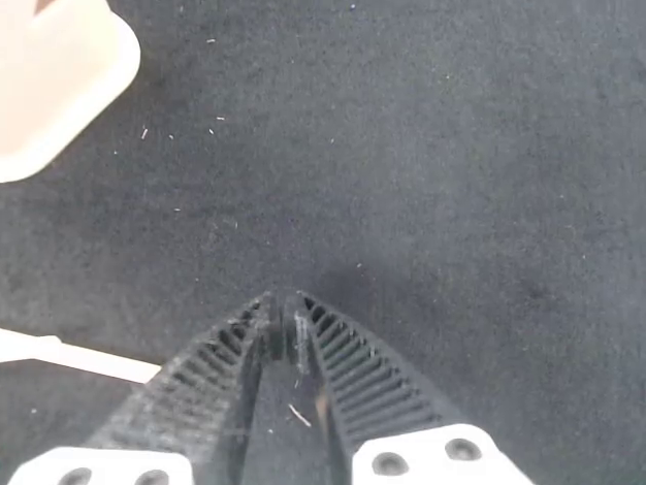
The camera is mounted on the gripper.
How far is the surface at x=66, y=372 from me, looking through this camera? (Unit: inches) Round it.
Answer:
Its depth is about 5 inches.
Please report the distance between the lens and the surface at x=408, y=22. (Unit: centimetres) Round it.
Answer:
About 18 centimetres.
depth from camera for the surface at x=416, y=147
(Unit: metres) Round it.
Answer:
0.17 metres, roughly.
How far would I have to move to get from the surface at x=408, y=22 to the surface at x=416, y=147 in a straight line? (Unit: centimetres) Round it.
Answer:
Around 5 centimetres, point to point.
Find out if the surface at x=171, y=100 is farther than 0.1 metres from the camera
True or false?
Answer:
True.
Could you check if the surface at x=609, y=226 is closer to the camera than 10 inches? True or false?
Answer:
True.
